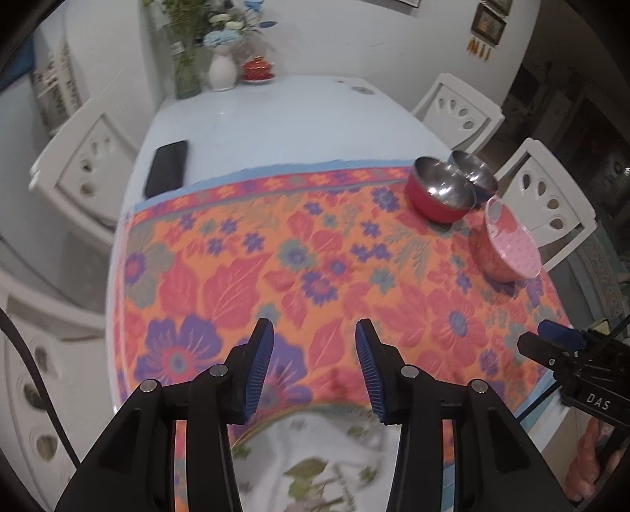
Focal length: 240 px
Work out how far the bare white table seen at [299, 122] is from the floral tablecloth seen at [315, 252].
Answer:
371 millimetres.
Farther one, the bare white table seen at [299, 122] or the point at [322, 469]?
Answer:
The bare white table seen at [299, 122].
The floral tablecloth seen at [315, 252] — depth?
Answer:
302 millimetres.
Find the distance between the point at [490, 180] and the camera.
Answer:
379 millimetres.
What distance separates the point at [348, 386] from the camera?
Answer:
224 millimetres.
